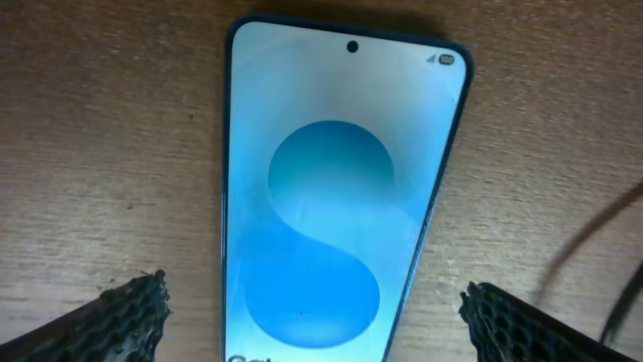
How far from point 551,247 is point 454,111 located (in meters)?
0.080

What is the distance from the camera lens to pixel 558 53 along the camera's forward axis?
4.21 inches

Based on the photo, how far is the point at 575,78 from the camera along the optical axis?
0.361 ft

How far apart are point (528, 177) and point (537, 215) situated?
1.8 centimetres

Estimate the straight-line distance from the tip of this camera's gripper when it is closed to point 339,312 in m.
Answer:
0.048

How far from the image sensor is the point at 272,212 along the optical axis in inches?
4.71

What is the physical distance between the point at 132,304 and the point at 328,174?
0.225ft

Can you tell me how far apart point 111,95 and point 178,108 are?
23 millimetres

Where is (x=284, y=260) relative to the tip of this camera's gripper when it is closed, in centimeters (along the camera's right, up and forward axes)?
(-1.4, 0.3, 3.2)

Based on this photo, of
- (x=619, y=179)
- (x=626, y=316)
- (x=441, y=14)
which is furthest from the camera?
(x=626, y=316)

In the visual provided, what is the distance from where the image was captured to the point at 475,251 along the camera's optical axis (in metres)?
0.137

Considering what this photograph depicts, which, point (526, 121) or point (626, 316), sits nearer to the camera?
point (526, 121)

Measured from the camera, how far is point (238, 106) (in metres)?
0.105

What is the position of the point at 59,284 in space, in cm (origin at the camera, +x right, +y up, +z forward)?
(-11.5, -4.5, 14.2)

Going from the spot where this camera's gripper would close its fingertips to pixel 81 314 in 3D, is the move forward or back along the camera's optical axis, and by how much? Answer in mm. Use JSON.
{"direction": "back", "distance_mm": 24}

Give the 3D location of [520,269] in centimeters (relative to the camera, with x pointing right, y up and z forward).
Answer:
(8.6, -3.8, 14.0)

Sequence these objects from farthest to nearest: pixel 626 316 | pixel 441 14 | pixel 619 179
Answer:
pixel 626 316 > pixel 619 179 > pixel 441 14

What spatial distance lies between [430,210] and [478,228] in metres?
0.027

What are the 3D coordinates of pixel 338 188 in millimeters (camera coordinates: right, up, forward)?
(6, -2, 115)

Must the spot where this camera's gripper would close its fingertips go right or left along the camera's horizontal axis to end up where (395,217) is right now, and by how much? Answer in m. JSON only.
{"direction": "right", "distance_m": 0.028}

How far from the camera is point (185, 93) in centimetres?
11.1

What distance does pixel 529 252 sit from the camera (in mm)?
137

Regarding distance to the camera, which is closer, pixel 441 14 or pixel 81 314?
pixel 81 314

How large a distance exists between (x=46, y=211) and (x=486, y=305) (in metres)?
0.162

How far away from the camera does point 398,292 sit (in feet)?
0.442

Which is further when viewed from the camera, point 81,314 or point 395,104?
point 395,104

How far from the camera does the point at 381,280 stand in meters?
0.132
